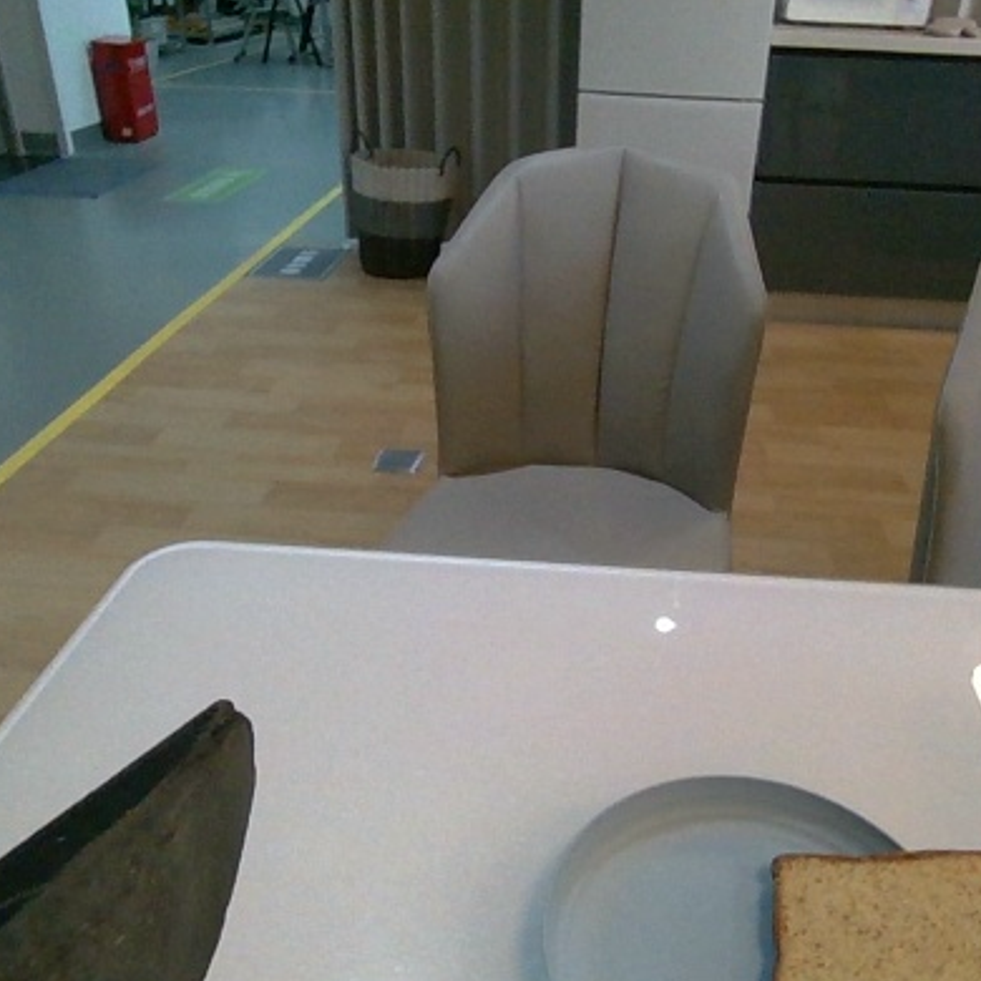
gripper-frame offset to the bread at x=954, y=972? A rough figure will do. 16cm right, then 32cm down, then 21cm forward
